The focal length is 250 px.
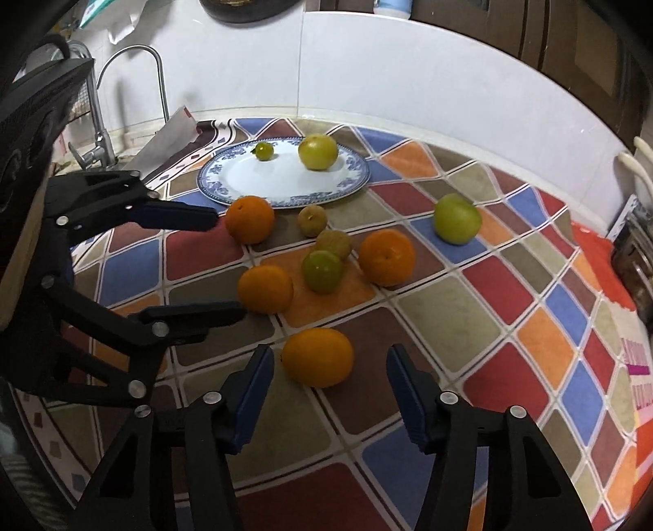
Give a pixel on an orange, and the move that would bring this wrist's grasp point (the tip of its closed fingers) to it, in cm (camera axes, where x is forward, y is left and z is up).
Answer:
[265, 288], offset (1.8, 4.0, 3.2)

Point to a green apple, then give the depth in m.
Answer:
[457, 218], 0.203 m

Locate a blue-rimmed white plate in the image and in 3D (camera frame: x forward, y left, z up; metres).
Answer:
[355,179], at (0.270, -0.029, 0.115)

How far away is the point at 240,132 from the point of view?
37.4 cm

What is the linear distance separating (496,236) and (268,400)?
0.29 metres

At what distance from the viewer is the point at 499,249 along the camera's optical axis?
23.3 cm

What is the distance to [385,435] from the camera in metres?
0.12

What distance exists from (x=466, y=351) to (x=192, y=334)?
0.551 feet

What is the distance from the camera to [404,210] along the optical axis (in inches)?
10.12

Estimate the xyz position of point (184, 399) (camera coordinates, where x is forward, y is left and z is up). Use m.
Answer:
(0.117, 0.084, -0.069)

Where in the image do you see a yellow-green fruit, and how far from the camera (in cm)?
(318, 152), 27.1 cm

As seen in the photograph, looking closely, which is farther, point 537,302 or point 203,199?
point 203,199

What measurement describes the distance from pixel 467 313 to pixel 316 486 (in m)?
0.16

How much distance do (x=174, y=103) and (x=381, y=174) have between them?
46.6cm

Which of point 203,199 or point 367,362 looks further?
point 203,199

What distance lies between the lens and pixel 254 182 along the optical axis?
271 millimetres

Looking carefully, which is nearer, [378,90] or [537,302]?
[537,302]

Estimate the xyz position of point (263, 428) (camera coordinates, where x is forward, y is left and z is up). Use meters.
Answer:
(0.114, 0.035, -0.079)

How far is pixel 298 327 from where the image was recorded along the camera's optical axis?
0.16 m

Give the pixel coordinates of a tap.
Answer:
(162,85)

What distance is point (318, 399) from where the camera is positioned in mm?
128

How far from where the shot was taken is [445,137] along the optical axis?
32.8cm
